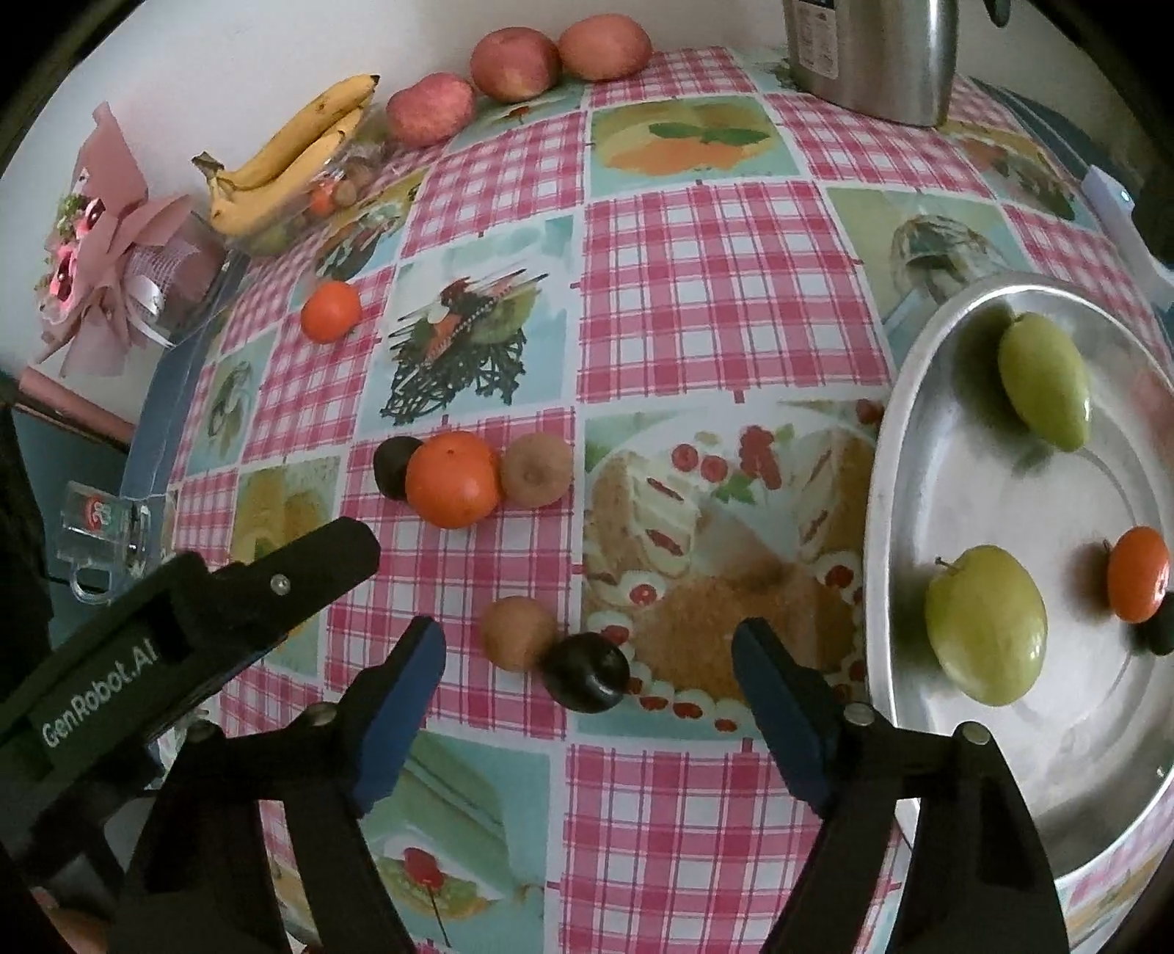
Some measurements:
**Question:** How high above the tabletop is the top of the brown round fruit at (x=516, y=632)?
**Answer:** Its top is 0.022 m up.

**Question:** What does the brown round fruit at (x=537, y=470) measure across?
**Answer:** Just about 0.024 m.

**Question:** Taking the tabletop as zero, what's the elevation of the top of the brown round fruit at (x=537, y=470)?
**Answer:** Its top is 0.020 m up.

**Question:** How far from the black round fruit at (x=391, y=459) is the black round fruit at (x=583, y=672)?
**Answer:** Straight line: 0.112 m.

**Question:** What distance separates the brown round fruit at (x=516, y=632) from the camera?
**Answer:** I'd estimate 0.130 m.

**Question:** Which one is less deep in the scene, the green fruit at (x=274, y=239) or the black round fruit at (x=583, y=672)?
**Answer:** That's the black round fruit.

